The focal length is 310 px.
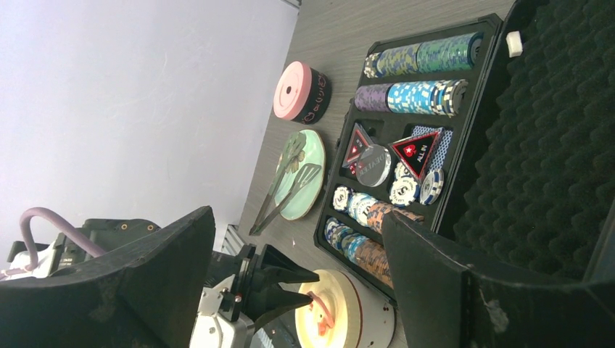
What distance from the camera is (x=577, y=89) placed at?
0.213 m

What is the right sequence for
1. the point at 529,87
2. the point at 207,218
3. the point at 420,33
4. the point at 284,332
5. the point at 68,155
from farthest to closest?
the point at 68,155
the point at 284,332
the point at 420,33
the point at 529,87
the point at 207,218

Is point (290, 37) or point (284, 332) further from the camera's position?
point (290, 37)

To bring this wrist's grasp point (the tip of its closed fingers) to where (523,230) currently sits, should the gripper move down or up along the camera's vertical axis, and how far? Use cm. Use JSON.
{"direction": "down", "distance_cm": 2.2}

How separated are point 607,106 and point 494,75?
0.379 ft

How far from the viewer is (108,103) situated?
79.0 cm

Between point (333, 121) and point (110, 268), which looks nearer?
point (110, 268)

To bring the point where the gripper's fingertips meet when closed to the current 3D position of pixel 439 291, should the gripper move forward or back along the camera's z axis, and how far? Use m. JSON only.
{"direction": "back", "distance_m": 0.063}

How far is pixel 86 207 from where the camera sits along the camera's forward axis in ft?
2.693

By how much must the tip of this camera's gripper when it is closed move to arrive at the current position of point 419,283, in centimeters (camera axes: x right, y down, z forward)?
(4.1, 1.6, -4.8)

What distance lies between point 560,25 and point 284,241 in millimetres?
576

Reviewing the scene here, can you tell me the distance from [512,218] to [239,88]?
0.830 meters

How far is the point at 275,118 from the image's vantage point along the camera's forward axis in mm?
870

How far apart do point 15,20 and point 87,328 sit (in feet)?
3.037

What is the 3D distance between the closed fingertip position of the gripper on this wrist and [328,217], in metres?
0.353

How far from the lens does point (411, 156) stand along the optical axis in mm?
373

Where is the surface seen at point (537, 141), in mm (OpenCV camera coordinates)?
(178, -27, 236)

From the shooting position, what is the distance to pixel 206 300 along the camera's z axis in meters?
0.255

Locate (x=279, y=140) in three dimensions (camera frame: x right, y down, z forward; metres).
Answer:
(-0.063, -0.098, 0.824)

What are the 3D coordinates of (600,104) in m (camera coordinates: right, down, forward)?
(0.195, -0.049, 0.204)

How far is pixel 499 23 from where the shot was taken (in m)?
0.312

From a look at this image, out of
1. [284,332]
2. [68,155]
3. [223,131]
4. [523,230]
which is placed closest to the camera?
[523,230]

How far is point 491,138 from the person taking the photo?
0.979 ft

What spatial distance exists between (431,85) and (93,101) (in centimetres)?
79.5

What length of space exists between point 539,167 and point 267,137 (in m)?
0.723

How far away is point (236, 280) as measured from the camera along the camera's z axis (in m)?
0.308

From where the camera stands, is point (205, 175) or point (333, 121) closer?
point (333, 121)
